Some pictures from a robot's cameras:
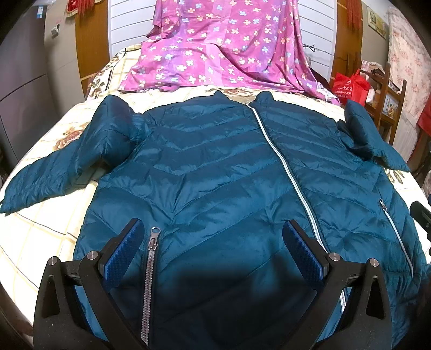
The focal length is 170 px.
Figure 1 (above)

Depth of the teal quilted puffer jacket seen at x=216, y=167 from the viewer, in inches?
8.7 inches.
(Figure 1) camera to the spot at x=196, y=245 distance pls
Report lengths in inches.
5.6 inches.
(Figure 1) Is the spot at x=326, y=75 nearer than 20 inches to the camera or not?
Nope.
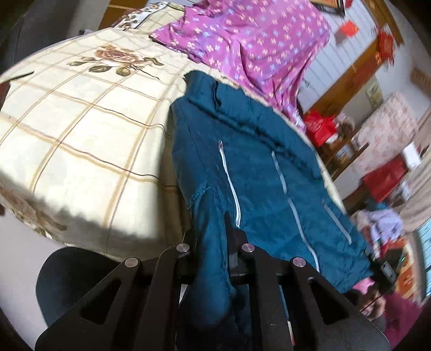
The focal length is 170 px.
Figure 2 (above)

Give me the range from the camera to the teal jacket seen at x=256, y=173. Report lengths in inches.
11.5 inches.
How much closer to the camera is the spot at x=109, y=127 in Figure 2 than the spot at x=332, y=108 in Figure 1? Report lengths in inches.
15.8 inches.
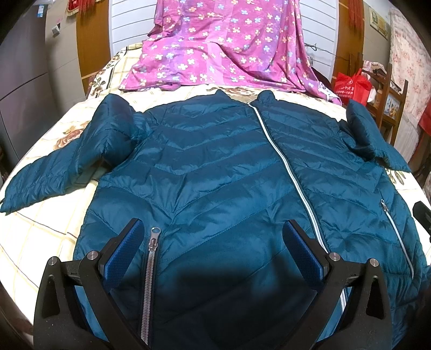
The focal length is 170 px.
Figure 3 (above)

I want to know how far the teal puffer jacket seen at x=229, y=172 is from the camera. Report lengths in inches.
8.3 inches.
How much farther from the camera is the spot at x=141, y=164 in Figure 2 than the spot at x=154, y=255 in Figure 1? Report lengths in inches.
2.7 inches.
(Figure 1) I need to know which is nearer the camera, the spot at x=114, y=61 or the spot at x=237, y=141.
The spot at x=237, y=141.
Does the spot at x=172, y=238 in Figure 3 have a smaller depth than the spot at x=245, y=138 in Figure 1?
Yep.
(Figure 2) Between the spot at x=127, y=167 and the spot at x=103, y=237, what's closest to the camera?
The spot at x=103, y=237.
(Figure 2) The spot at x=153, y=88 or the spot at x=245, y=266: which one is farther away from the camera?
The spot at x=153, y=88.
